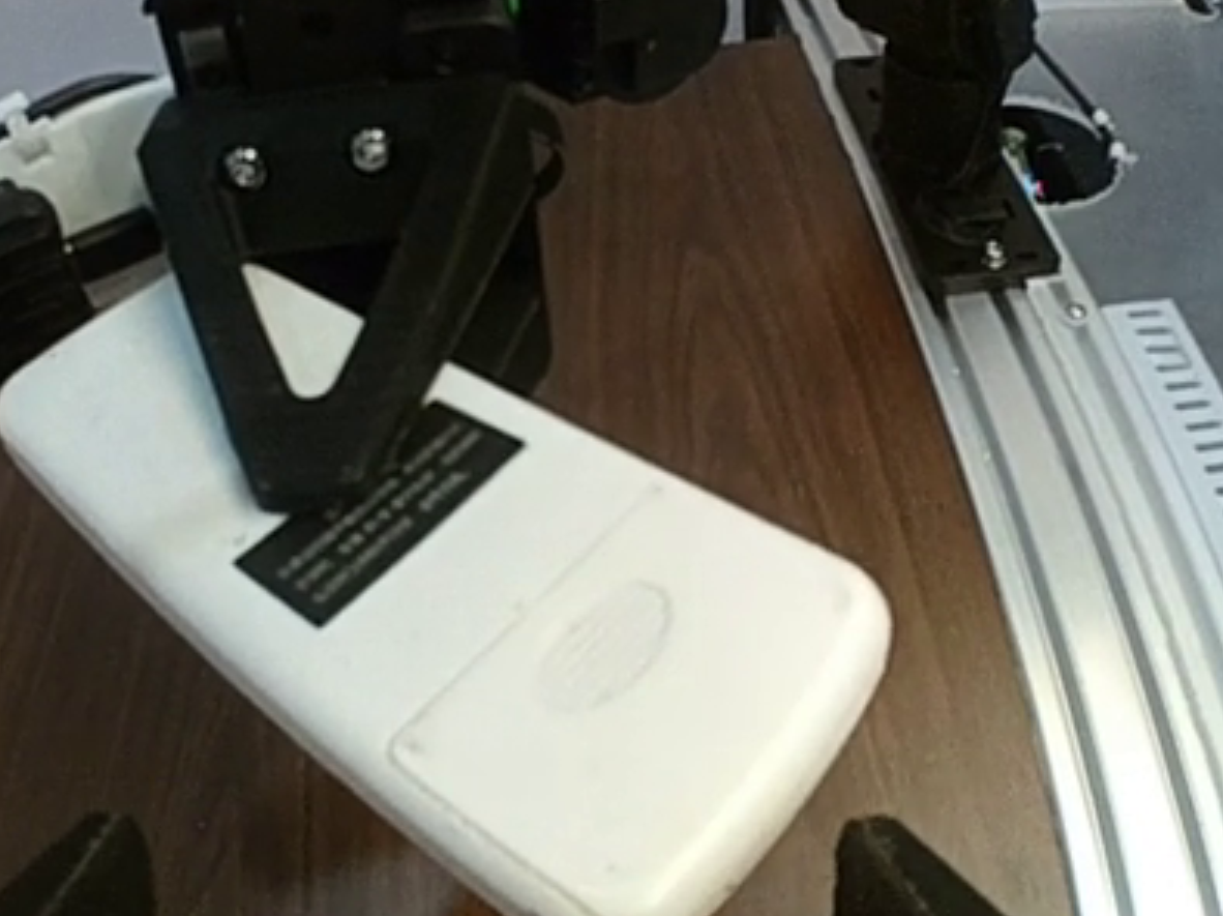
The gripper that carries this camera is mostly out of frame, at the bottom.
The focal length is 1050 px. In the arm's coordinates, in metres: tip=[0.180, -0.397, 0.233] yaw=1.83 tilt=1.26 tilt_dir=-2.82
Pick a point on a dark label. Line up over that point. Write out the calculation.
Dark label: pixel (318, 560)
Where the gripper would land: (491, 878)
Offset right in the picture ≈ -0.021 m
Offset up in the picture ≈ 0.039 m
Picture right, in the arm's axes = (cos(yaw), sin(yaw)) = (cos(1.83), sin(1.83)) = (-0.256, 0.967)
Picture up, in the arm's axes = (-sin(yaw), cos(yaw)) = (-0.967, -0.256)
Move = offset right × picture right + offset up × picture up = -0.021 × (-0.256, 0.967) + 0.039 × (-0.967, -0.256) = (-0.032, -0.030) m
Target = tip + move = (0.180, -0.397) + (-0.032, -0.030) = (0.148, -0.427) m
Length of the move = √((-0.032)² + (-0.030)²) = 0.044 m
Lined up already (within 0.02 m)? 0.044 ≥ 0.02, so no
